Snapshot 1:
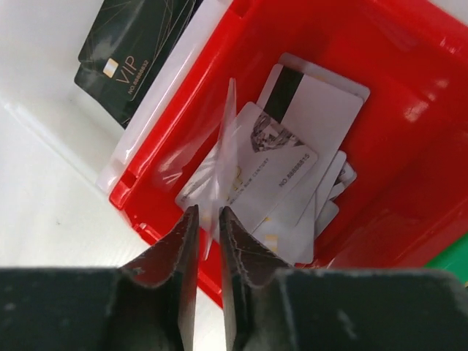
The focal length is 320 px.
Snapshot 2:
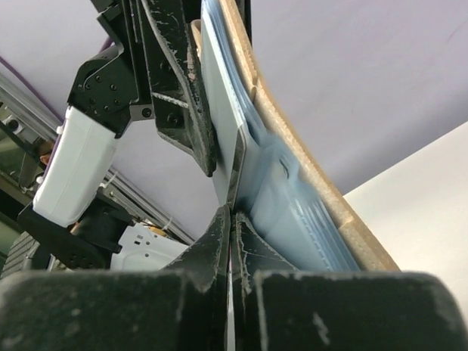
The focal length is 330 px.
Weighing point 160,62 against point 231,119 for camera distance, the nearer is point 231,119.
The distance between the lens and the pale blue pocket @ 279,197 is 10.4 cm.
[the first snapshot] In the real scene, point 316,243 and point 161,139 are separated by 11.8 cm, point to point.
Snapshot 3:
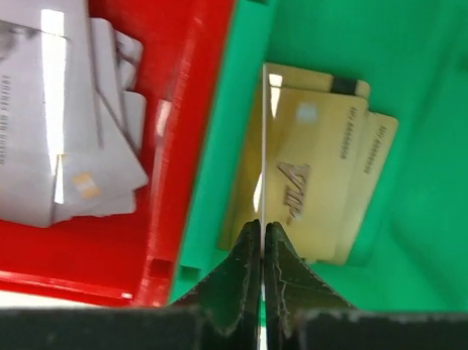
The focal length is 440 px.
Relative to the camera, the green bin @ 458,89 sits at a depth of 19.0 cm.
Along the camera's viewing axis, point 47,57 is 18.0 cm out.
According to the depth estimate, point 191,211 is 13.8 cm from the camera.
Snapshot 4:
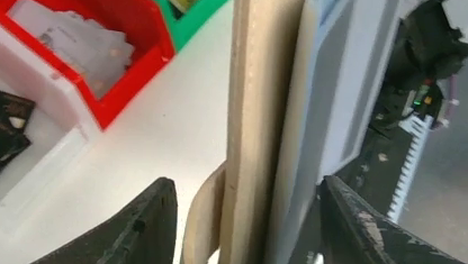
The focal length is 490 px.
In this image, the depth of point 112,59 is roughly 51.5 cm.
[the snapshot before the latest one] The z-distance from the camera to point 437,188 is 19.0 cm.
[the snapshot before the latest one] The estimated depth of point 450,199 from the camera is 18.1 cm.
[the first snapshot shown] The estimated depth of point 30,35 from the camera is 18.4 cm.
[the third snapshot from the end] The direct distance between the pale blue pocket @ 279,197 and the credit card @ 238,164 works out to 1.8 cm.
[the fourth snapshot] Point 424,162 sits 64.6 cm from the camera.
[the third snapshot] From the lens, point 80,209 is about 20.6 cm away.
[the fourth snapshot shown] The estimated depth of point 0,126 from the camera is 45.1 cm.
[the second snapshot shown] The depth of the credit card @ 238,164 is 11.1 cm.
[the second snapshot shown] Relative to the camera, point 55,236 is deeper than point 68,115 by 8.7 cm.
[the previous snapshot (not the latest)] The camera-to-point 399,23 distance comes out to 19.5 cm.
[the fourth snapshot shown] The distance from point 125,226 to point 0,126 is 39.8 cm.
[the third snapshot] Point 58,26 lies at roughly 17.7 cm from the camera.
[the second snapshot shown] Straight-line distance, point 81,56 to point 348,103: 52.6 cm.
